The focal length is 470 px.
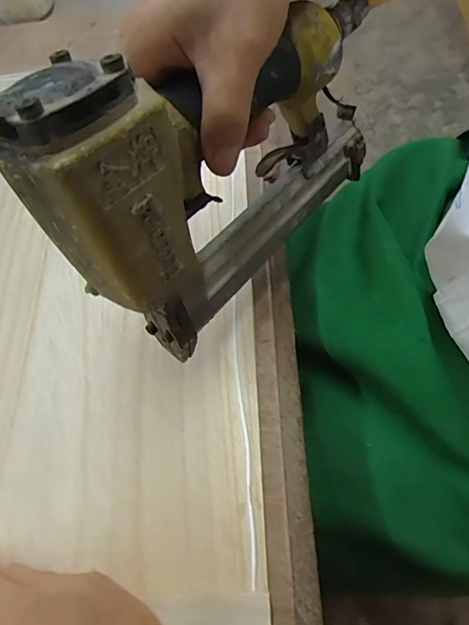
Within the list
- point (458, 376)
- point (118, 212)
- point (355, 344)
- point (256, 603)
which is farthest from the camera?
point (355, 344)

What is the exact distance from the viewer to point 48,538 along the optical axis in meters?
0.28

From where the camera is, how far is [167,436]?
0.962 ft

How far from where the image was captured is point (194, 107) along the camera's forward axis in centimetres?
20.9

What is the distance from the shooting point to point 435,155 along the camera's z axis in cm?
38.7

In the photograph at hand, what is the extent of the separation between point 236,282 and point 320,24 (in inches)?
5.99

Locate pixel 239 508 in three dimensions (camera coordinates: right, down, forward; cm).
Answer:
(0.3, 10.7, 27.0)

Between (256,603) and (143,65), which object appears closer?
(143,65)

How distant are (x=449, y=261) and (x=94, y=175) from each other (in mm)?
196

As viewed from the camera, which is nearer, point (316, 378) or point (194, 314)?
point (194, 314)

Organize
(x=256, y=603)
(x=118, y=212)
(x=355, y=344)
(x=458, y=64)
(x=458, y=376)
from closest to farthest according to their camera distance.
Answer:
(x=118, y=212) < (x=256, y=603) < (x=458, y=376) < (x=355, y=344) < (x=458, y=64)

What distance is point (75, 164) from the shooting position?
0.520 feet

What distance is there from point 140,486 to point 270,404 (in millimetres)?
90

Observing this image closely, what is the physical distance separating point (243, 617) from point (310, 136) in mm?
273

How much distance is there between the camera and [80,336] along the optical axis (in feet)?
1.07

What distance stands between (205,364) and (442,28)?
5.060 ft

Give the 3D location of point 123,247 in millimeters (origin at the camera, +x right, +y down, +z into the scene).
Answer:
(-45, -27, 190)

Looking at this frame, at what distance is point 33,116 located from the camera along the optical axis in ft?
0.49

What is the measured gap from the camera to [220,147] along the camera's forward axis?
8.34 inches

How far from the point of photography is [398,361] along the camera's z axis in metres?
0.30

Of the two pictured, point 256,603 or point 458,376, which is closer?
point 256,603

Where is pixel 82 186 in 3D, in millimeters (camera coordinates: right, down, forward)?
(-54, -45, 165)

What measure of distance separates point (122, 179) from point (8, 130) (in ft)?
0.13
